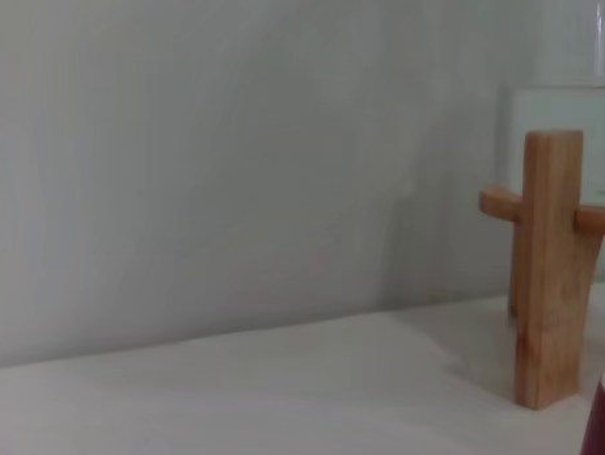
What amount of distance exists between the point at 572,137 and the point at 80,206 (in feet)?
0.911

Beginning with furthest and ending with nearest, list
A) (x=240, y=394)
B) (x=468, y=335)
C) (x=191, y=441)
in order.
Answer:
(x=468, y=335), (x=240, y=394), (x=191, y=441)

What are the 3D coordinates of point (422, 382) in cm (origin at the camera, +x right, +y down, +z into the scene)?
(6.6, 8.6, 45.2)

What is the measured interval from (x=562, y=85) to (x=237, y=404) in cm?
23.9

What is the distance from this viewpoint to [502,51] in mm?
604

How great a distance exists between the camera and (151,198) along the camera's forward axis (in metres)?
0.495

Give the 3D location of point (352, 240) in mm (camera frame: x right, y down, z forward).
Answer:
(36, 9, 569)

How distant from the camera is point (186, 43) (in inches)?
19.25

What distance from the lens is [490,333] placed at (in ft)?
1.770

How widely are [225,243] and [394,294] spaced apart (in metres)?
0.142

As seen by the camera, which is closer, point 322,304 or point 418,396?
point 418,396

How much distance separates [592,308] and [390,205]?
167mm

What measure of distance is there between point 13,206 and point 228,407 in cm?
17.3

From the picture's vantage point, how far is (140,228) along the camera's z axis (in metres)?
0.495

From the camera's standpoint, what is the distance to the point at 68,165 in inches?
18.41

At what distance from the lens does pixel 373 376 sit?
1.497 feet

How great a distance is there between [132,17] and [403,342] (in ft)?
0.863

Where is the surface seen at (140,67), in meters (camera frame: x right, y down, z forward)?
(-0.098, -0.097, 0.478)

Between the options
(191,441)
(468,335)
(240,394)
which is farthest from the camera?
(468,335)

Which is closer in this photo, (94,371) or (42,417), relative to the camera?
(42,417)

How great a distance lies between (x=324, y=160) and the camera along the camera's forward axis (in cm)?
54.8

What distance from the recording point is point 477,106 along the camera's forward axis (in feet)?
1.971

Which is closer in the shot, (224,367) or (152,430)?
(152,430)
